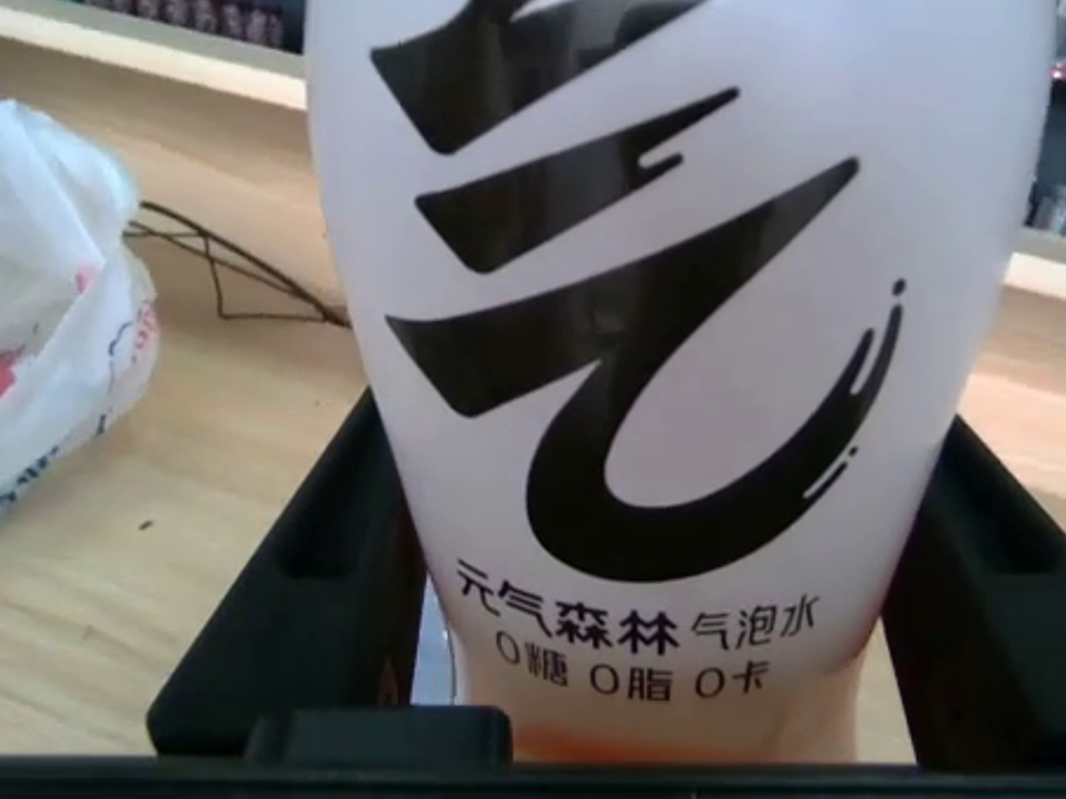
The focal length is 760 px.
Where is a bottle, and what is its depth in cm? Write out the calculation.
Location: (664, 526)
Opposite edges: (366, 359), (973, 359)
Apparent size = 973 - 366 = 607 px
Physical size ~ 5.8 cm
Distance = focal length * physical size / apparent size = 760 * 5.8 / 607 = 7.3 cm
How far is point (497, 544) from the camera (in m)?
0.076
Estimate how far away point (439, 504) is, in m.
0.078
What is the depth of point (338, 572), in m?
0.082
